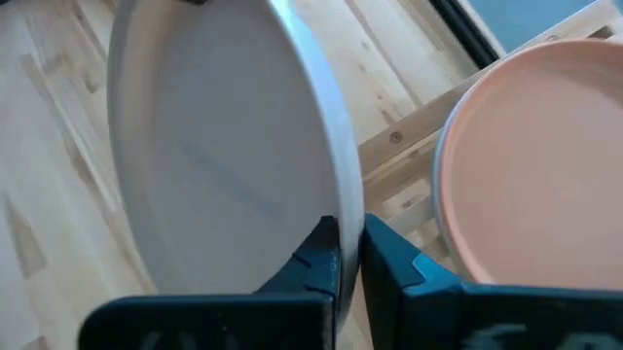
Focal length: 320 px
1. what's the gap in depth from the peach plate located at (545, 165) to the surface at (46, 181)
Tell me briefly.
Roughly 19 cm.
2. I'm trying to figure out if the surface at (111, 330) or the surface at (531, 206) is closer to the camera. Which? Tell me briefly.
The surface at (111, 330).
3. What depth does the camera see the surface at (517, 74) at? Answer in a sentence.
The camera is 21 cm from the surface at (517, 74).
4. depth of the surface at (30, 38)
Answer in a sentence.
It's roughly 43 cm from the lens.
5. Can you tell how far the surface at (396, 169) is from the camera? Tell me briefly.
Somewhere near 23 cm.
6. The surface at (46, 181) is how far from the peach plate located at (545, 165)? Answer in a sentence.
That's roughly 53 cm.
